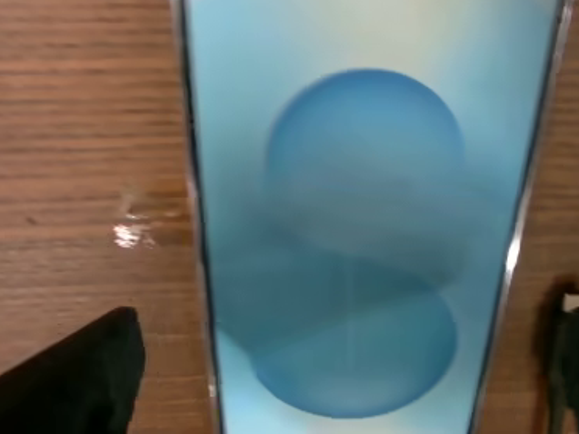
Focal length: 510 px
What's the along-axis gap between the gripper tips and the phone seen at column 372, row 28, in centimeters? 2.3 cm.
